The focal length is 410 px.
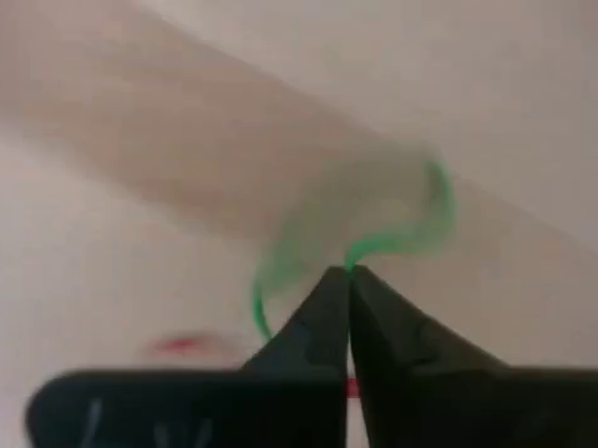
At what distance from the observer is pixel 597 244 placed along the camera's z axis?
0.409ft

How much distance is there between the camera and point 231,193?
0.123 metres

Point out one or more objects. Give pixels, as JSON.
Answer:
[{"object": "green band", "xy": [389, 242]}]

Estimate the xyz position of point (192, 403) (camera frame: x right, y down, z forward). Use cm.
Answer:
(-0.9, 1.5, 3.5)

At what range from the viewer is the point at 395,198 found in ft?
0.402

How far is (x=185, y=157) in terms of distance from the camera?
0.397 ft

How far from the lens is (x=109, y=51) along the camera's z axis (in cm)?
11.5

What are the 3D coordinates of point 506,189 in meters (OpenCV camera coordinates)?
(0.063, -0.010, 0.121)

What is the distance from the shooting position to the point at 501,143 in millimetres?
118

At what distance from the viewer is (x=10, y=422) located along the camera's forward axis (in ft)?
0.472

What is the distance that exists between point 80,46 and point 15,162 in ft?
0.133

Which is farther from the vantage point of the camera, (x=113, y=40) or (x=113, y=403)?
(x=113, y=40)

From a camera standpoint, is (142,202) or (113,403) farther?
(142,202)

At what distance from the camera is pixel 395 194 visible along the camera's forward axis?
122 millimetres

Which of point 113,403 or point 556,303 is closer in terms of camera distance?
point 113,403

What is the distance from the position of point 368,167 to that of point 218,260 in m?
0.055

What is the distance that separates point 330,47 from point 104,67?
65 mm

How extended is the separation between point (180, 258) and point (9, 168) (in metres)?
0.058
